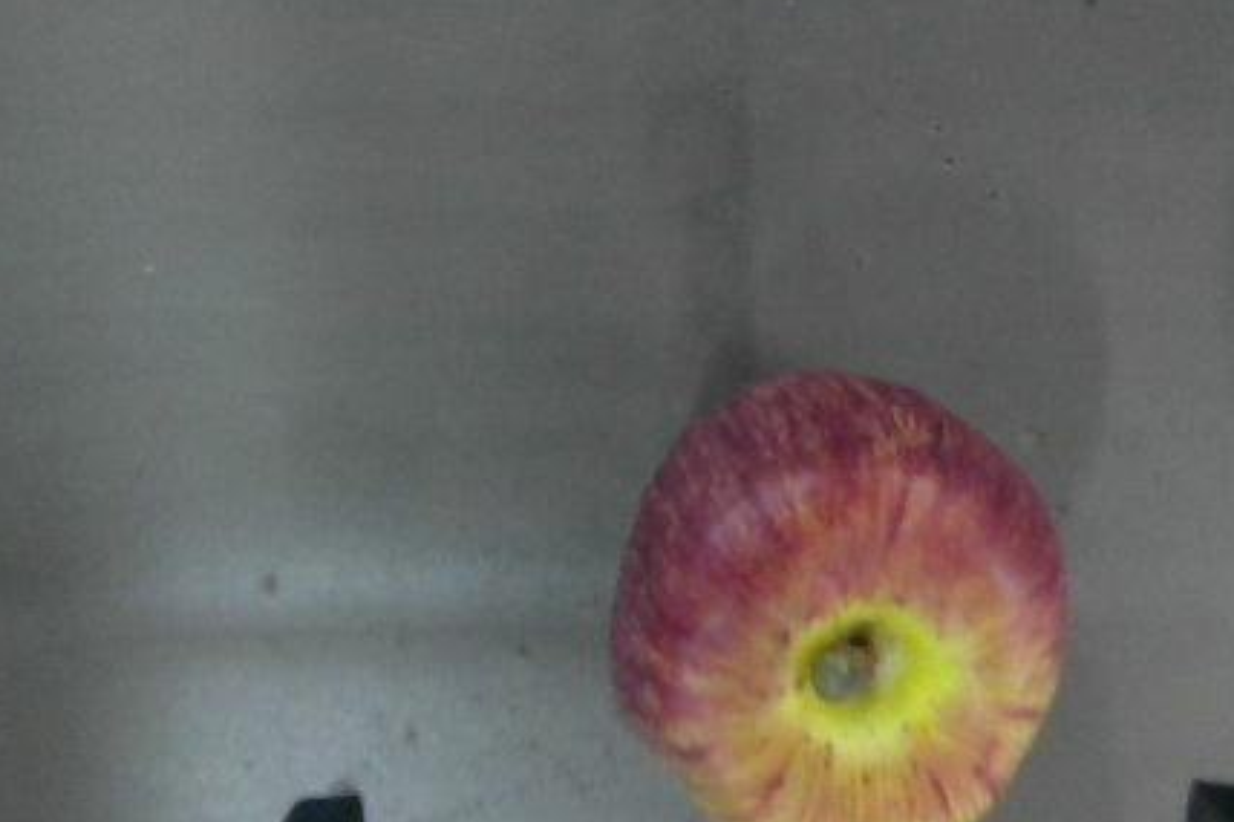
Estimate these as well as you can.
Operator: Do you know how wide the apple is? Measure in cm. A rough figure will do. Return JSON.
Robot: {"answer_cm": 6}
